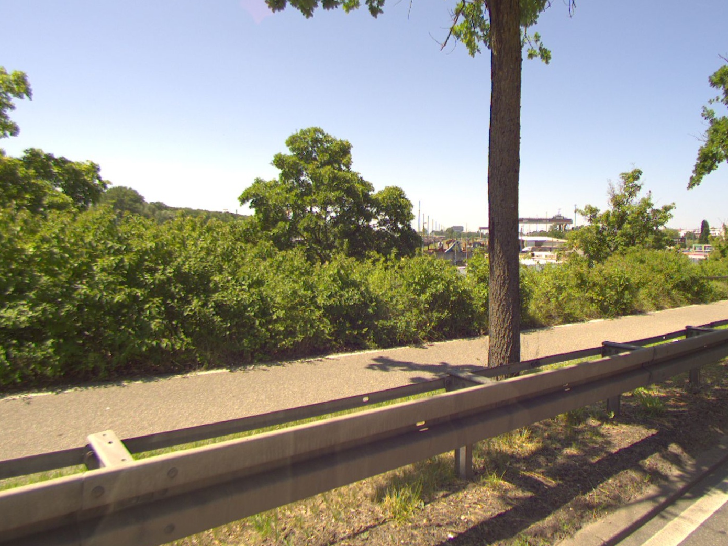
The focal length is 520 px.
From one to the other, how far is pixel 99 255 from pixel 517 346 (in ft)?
18.6

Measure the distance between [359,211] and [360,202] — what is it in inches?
18.9

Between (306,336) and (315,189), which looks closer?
(306,336)

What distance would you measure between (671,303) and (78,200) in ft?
48.4

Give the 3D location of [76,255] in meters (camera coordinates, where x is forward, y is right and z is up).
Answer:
(5.48, -2.94, 0.18)

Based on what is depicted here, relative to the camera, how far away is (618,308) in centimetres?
1228

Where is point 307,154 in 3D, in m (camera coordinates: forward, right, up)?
(14.37, -1.55, 3.16)

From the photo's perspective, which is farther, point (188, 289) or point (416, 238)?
point (416, 238)

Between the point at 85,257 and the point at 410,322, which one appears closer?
the point at 85,257

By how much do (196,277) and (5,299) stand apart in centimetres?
187

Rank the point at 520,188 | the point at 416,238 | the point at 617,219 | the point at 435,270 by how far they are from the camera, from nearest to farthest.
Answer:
1. the point at 520,188
2. the point at 435,270
3. the point at 416,238
4. the point at 617,219

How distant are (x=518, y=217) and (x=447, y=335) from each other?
423 cm

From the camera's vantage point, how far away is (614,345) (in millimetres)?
8136

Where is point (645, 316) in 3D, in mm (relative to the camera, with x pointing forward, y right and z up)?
(12031, 6691, -989)

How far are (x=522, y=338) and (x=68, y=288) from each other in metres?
6.40

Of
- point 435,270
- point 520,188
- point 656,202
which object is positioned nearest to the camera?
point 520,188

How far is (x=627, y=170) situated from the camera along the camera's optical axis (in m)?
21.1

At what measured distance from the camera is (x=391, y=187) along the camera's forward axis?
1481 centimetres

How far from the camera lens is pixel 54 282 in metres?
6.14

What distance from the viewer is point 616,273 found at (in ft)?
41.5

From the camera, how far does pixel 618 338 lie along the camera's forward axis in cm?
874

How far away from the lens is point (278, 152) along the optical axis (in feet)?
45.6

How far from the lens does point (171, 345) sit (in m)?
5.71
